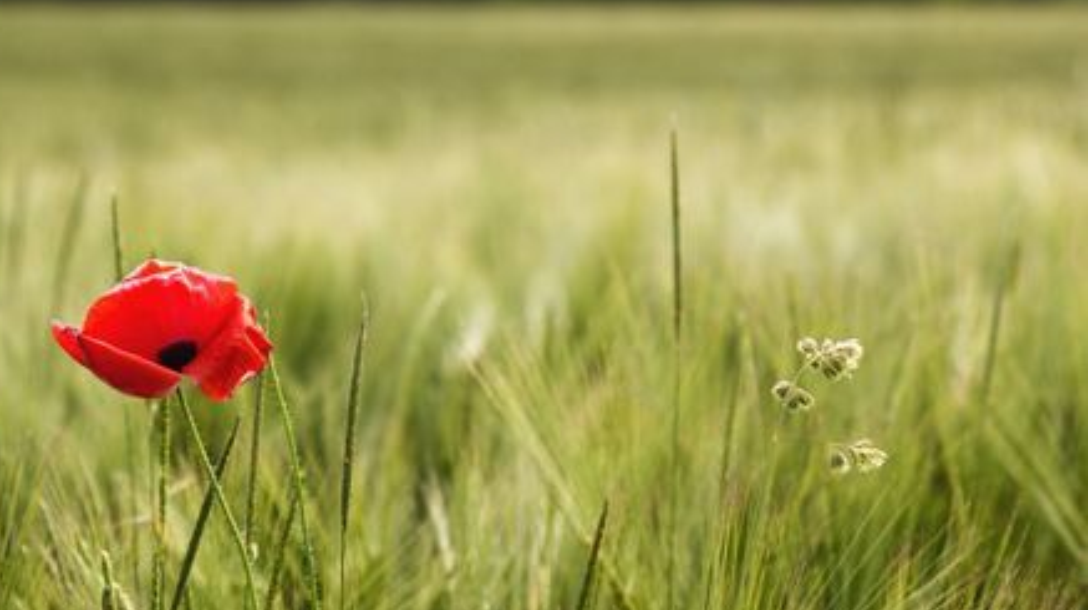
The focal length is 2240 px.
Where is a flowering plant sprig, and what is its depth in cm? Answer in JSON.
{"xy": [832, 369], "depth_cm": 76.9}
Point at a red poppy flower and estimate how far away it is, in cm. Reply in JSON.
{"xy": [168, 332], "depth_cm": 76.0}
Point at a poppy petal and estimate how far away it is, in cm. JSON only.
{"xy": [160, 309], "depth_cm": 75.2}
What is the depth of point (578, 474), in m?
0.976
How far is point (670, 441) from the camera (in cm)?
100.6
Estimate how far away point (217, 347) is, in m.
0.735
